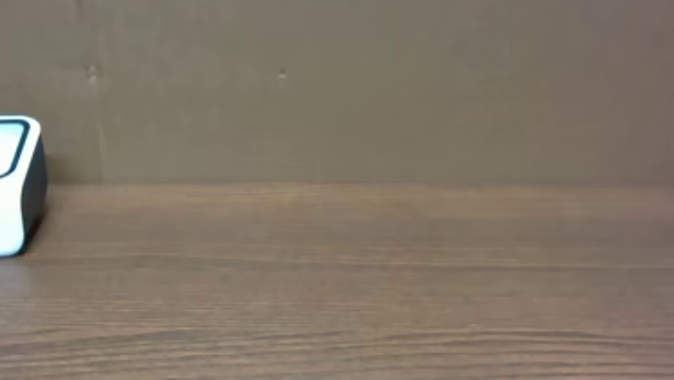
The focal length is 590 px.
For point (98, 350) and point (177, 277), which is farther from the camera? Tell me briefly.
For point (98, 350) versus point (177, 277), the deeper object is point (177, 277).
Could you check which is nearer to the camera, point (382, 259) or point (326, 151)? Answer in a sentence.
Comparing how far point (382, 259) and point (326, 151) are from the camera, the nearer is point (382, 259).
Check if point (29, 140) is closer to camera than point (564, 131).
Yes
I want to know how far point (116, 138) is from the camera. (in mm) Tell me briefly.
The picture puts point (116, 138) at a depth of 599 mm.
